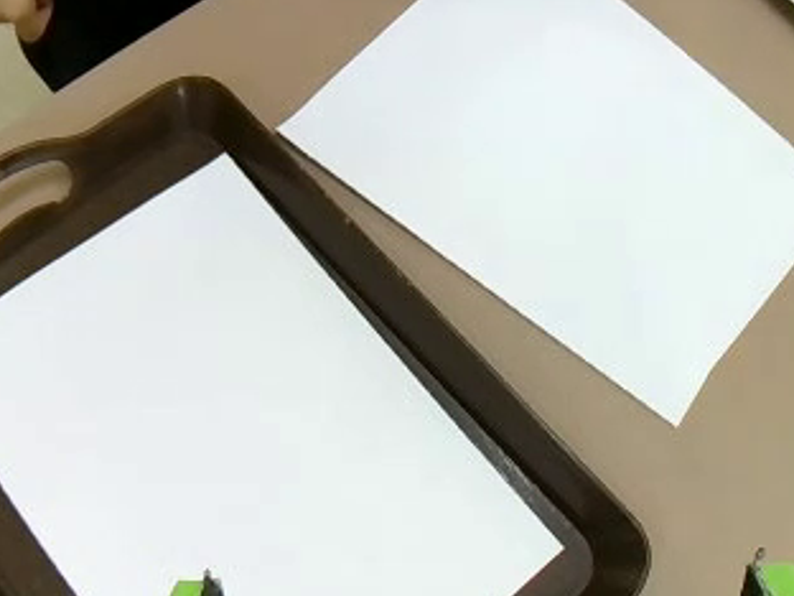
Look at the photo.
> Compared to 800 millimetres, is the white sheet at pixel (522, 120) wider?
No
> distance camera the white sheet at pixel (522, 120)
581 millimetres
